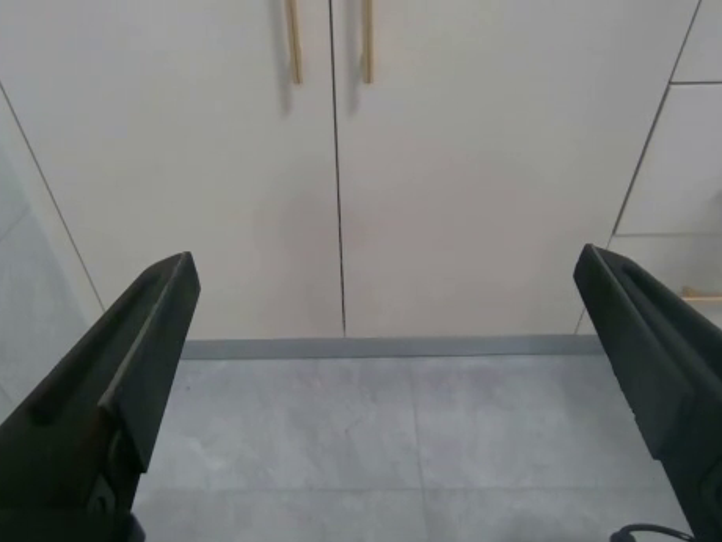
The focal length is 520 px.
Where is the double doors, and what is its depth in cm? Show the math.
Location: (479, 173)
Edge pixels: (43, 169), (633, 169)
Span in pixels = 633 − 43 = 590 px
Actual span ≈ 80.0 cm
Depth = focal length × actual span / span in pixels = 520 × 80.0 / 590 = 70.5 cm
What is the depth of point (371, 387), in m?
0.981
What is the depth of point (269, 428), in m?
0.924
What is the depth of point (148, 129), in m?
0.652
